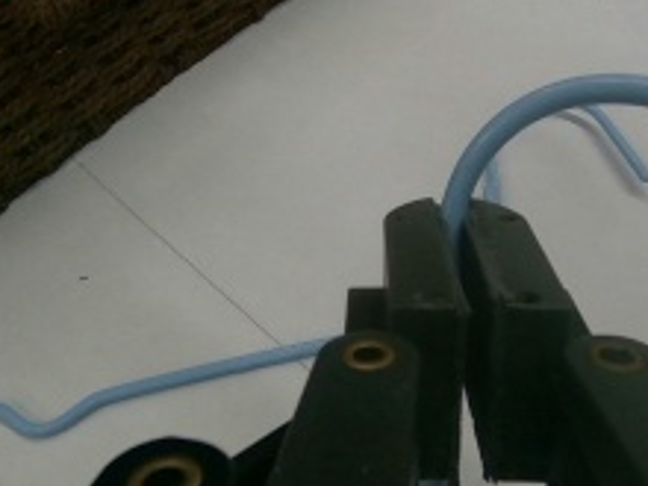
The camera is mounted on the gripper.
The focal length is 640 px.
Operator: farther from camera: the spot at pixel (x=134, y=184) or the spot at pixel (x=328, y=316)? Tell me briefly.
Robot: The spot at pixel (x=134, y=184) is the farther one.
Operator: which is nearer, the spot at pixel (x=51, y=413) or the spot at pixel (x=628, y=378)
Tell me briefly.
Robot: The spot at pixel (x=628, y=378) is nearer.
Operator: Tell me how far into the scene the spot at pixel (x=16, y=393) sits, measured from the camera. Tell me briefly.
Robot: Roughly 23.7 cm.
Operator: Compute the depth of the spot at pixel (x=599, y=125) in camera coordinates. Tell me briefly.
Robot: Close to 24.2 cm.
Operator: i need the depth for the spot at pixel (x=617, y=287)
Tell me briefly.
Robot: Looks like 20.4 cm.
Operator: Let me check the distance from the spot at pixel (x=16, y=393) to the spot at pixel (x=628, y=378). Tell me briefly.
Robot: About 22.4 cm, straight-line.
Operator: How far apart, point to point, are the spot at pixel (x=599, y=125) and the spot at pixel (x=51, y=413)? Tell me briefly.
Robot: About 22.6 cm, straight-line.
